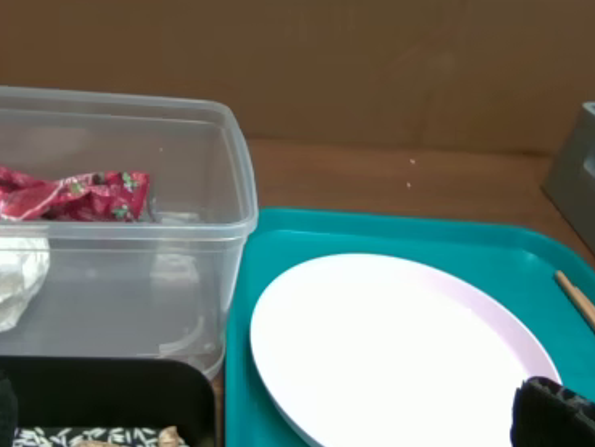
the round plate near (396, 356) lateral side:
Right
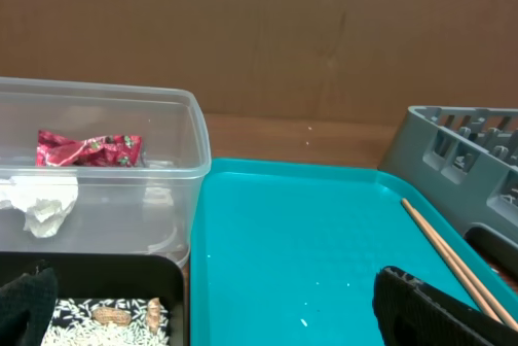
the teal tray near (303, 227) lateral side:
Right
